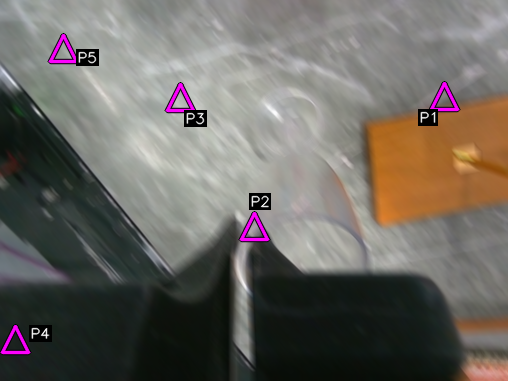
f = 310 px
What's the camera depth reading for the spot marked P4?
0.030 m.
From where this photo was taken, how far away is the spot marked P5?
Approximately 0.323 m.
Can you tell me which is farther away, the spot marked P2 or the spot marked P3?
It's the spot marked P3.
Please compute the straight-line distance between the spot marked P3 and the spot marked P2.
Looks like 0.254 m.
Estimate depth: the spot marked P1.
Its depth is about 0.346 m.
